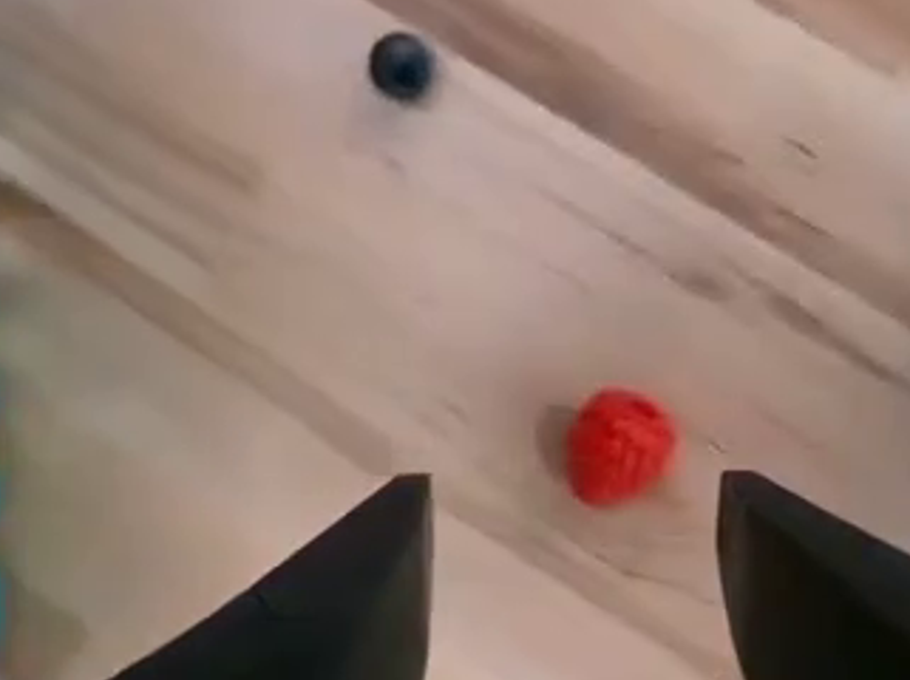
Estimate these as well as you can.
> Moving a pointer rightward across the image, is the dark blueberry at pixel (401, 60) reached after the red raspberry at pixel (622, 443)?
no
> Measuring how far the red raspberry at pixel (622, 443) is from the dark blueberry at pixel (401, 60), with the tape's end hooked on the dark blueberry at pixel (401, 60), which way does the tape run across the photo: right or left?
right
